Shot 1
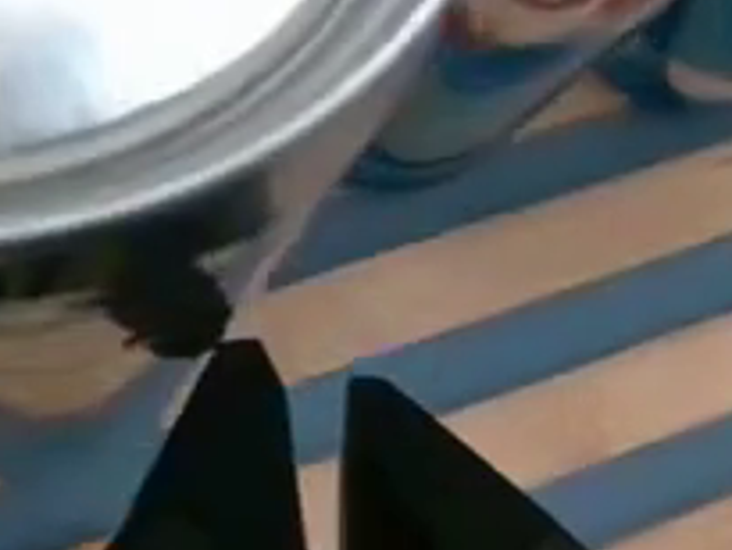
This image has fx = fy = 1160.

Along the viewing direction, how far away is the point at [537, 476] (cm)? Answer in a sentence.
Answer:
The distance from the camera to the point at [537, 476] is 18.7 centimetres.
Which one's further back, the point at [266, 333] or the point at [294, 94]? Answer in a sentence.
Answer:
In terms of distance to the camera, between the point at [266, 333] and the point at [294, 94] the larger belongs to the point at [266, 333].
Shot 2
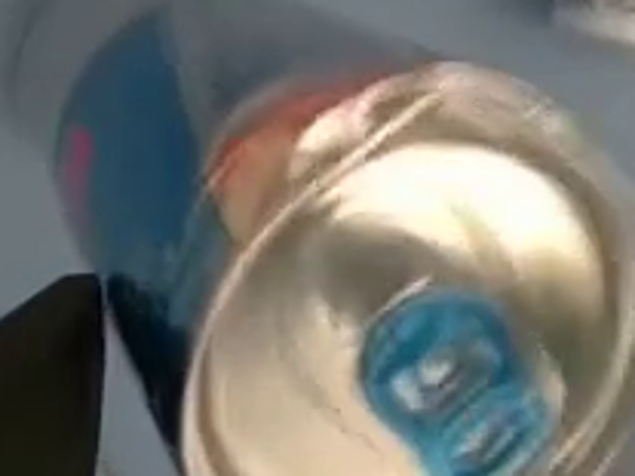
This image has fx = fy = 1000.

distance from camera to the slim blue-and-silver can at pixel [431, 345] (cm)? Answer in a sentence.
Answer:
Seen from the camera, the slim blue-and-silver can at pixel [431, 345] lies at a depth of 9.4 centimetres.
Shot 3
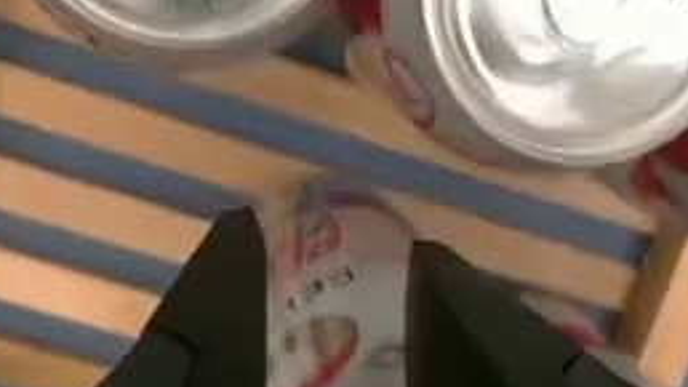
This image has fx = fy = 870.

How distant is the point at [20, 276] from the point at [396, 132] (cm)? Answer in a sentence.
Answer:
Taking depth into account, the point at [396, 132] and the point at [20, 276] are 11.9 centimetres apart.
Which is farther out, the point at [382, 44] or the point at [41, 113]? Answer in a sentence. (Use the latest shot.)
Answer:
Out of the point at [382, 44] and the point at [41, 113], the one further from the camera is the point at [41, 113].
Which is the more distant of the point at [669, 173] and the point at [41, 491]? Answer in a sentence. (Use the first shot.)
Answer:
Ranking the point at [669, 173] and the point at [41, 491] by depth, the farther comes out as the point at [669, 173].
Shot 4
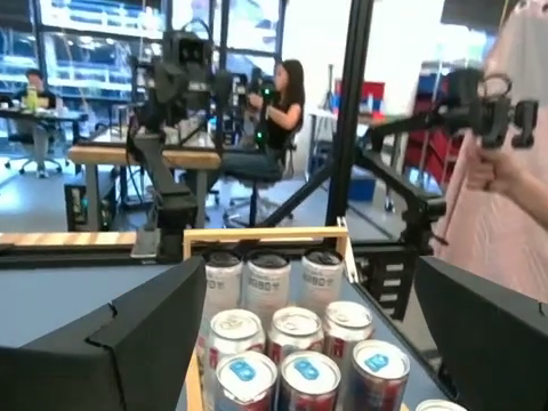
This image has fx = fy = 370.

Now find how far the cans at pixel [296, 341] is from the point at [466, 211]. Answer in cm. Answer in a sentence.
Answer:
From the point at [466, 211] to the cans at pixel [296, 341] it is 160.3 centimetres.
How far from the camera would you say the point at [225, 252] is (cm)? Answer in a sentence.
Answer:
The distance between the lens and the point at [225, 252] is 47.9 centimetres.
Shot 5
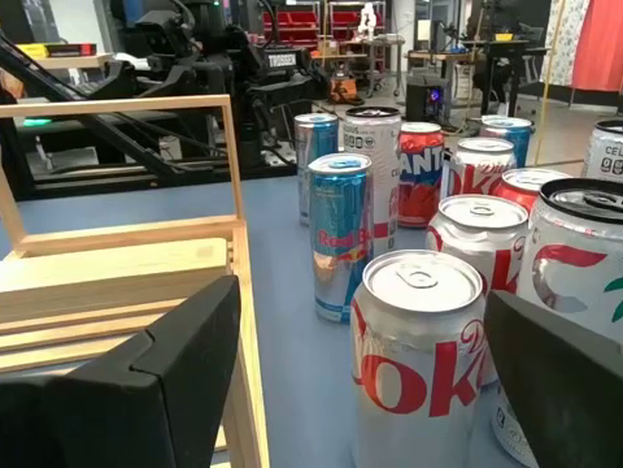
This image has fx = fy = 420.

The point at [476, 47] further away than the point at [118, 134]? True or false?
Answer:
True.
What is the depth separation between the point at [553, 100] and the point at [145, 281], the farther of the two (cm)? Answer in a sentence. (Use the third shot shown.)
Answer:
The depth gap between the point at [553, 100] and the farther point at [145, 281] is 11.6 centimetres.
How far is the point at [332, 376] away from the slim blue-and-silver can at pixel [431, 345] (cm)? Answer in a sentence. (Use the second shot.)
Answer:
The point at [332, 376] and the slim blue-and-silver can at pixel [431, 345] are 1.0 centimetres apart.
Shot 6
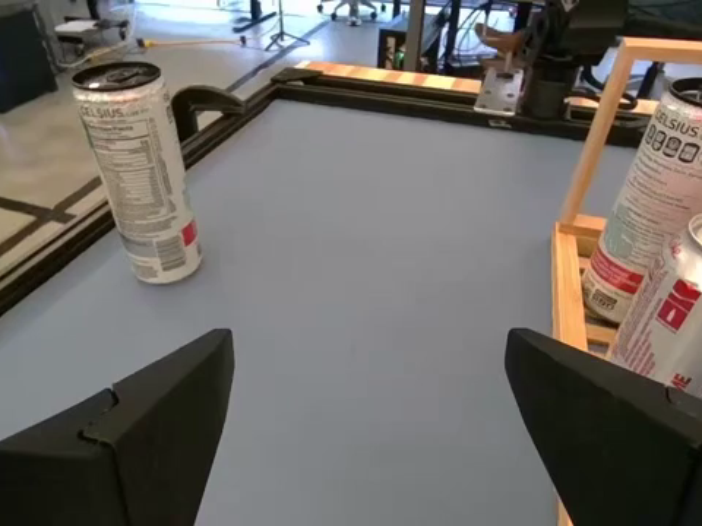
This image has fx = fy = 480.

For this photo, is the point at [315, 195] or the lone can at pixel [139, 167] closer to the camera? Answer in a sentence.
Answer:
In the comparison between the point at [315, 195] and the lone can at pixel [139, 167], the closer to the camera is the lone can at pixel [139, 167].
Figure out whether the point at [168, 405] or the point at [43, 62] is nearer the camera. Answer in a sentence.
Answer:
Of the point at [43, 62] and the point at [168, 405], the one in front from the camera's view is the point at [168, 405].
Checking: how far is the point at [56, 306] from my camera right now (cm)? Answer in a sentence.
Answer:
The range from the camera to the point at [56, 306] is 35.3 centimetres.
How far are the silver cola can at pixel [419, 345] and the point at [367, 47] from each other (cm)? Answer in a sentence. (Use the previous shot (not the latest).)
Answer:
Taking depth into account, the silver cola can at pixel [419, 345] and the point at [367, 47] are 457.7 centimetres apart.
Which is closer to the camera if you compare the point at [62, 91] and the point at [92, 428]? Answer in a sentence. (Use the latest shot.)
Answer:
Of the point at [62, 91] and the point at [92, 428], the camera is closer to the point at [92, 428].
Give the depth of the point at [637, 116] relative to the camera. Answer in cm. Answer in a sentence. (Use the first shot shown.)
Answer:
Measured from the camera, the point at [637, 116] is 20.3 centimetres away.
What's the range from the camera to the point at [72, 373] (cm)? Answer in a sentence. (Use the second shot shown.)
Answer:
By my estimate, the point at [72, 373] is 9.1 centimetres from the camera.
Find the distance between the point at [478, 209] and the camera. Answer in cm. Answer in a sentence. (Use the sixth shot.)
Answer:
The distance between the camera and the point at [478, 209] comes out to 48.6 centimetres.
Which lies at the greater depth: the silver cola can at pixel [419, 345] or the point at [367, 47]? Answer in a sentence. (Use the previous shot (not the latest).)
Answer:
As for the silver cola can at pixel [419, 345] and the point at [367, 47], the farther away is the point at [367, 47].
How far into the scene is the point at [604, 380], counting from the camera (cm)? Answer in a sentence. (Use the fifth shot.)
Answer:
From the lens, the point at [604, 380] is about 6.3 centimetres away.
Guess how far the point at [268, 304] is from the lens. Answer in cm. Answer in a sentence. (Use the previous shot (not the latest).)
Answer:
From the lens, the point at [268, 304] is about 37.5 centimetres away.
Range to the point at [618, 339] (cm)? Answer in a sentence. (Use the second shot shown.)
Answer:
The camera depth at the point at [618, 339] is 10.2 centimetres.
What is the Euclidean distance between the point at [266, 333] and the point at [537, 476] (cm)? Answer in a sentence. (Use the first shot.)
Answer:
Going straight from the point at [266, 333] to the point at [537, 476] covers 4.8 centimetres.
